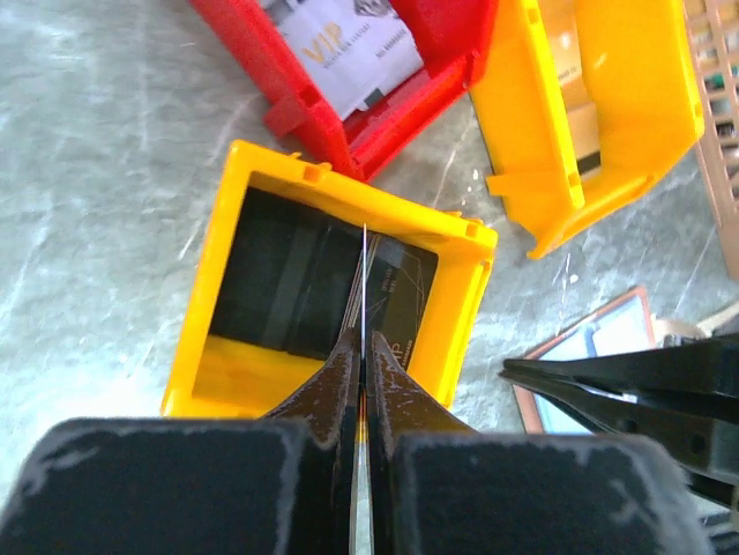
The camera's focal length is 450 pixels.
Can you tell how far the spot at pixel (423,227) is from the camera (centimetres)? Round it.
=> 22 centimetres
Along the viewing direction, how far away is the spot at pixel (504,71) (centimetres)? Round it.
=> 26 centimetres
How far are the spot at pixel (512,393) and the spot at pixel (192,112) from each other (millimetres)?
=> 303 millimetres
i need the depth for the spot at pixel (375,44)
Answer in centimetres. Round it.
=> 27 centimetres
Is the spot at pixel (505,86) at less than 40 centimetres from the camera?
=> yep
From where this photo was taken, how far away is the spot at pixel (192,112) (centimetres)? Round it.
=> 24 centimetres
